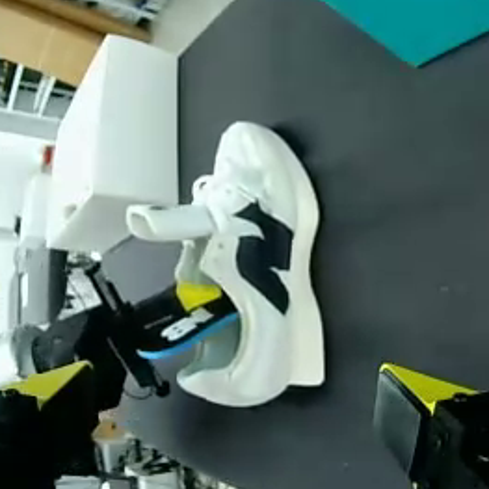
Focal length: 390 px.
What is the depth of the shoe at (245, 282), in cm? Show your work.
True span: about 21.6 cm
Edge pixels: (211, 175), (280, 392)
Span in pixels = sqrt((280 - 211)^2 + (392 - 175)^2) = 228 px
Depth = focal length * true span / span in pixels = 390 * 21.6 / 228 = 36.9 cm
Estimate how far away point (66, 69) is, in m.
3.38
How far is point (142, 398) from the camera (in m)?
0.65
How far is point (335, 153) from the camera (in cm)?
36.5
